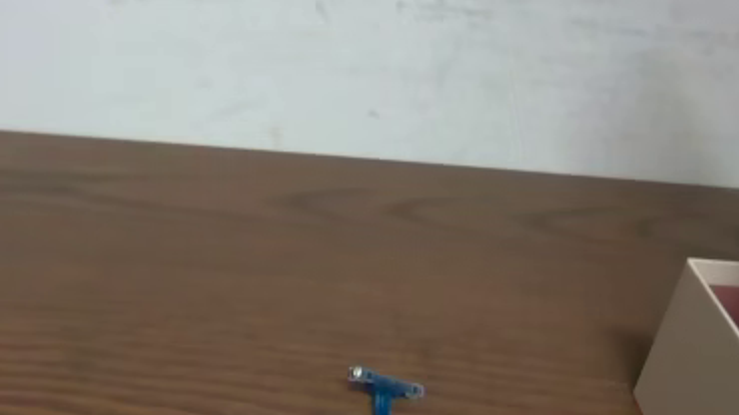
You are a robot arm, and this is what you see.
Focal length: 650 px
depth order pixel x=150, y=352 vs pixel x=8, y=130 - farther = pixel x=8, y=130
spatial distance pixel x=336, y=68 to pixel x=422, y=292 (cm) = 24
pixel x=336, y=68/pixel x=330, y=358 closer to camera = pixel x=330, y=358
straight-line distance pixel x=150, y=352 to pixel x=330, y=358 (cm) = 10
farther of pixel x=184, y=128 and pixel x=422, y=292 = pixel x=184, y=128
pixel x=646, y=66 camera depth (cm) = 59
